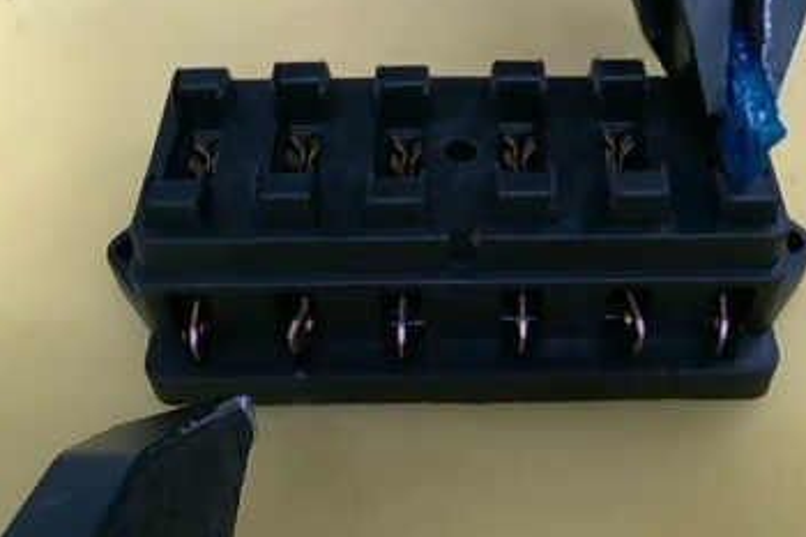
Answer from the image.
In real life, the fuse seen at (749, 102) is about 1.8 cm long.
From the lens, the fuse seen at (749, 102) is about 12.1 cm away.
